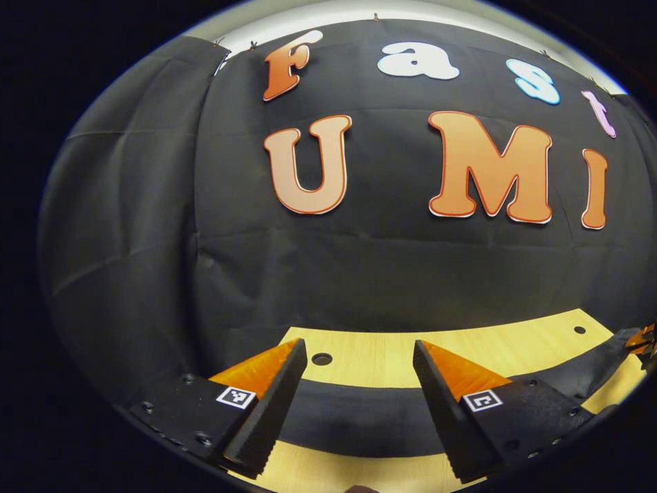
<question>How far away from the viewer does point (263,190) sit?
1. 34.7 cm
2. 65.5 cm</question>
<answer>2</answer>
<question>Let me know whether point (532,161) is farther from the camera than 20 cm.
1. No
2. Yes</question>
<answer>2</answer>
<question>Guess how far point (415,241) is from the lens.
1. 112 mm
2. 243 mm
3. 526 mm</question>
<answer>3</answer>
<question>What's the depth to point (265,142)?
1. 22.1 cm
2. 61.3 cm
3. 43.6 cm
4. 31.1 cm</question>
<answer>2</answer>
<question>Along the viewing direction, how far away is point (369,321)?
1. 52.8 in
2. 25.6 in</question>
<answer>2</answer>
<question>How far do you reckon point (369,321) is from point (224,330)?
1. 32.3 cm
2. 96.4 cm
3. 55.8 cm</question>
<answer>3</answer>
